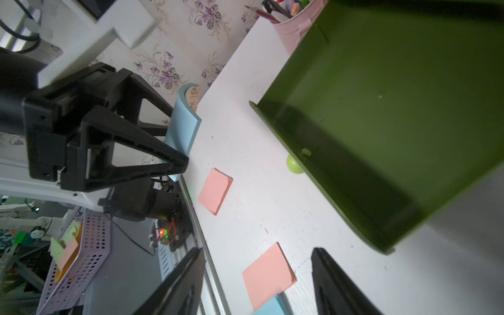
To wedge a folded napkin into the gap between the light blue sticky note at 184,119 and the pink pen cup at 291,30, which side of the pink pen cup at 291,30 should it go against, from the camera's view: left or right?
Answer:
left
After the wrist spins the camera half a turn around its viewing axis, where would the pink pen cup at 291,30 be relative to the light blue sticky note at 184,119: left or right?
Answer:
left
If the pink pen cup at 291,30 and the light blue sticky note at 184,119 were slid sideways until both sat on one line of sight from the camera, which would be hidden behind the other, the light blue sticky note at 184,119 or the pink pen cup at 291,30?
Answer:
the pink pen cup
